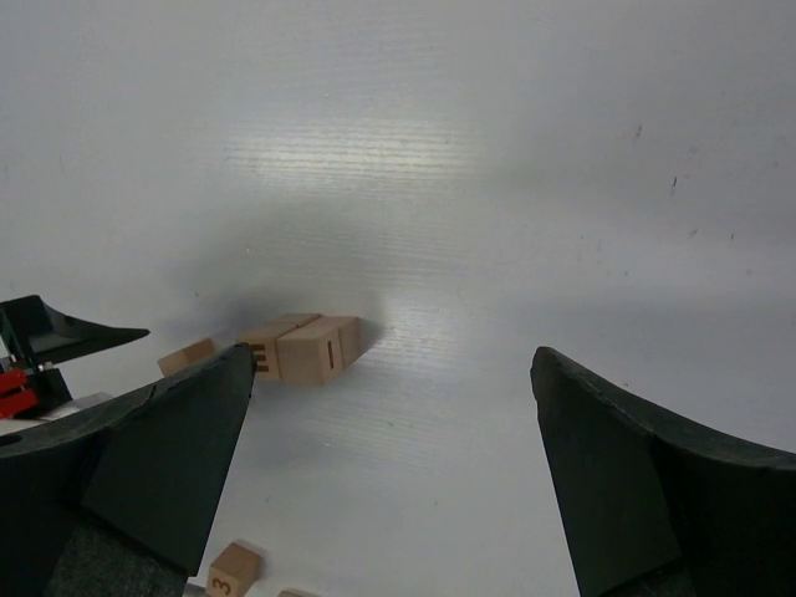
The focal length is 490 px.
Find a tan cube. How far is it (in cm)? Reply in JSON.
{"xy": [236, 566], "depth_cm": 40.8}
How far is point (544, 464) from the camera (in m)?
0.332
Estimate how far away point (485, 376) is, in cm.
33.2
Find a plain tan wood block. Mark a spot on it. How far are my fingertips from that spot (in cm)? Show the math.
Where the fingertips would meet: at (390, 356), depth ≈ 14.9 cm
Plain tan wood block: at (346, 323), depth ≈ 33.4 cm
Ahead = object depth − fingertip depth = 33.4 − 14.9 = 18.5 cm
Right of the fingertips ≈ -3.7 cm
Down from the fingertips ≈ 0.1 cm
Distance = √(ahead² + right² + down²) = √(18.5² + (-3.7)² + 0.1²) = 18.9 cm
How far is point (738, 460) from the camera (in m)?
0.064
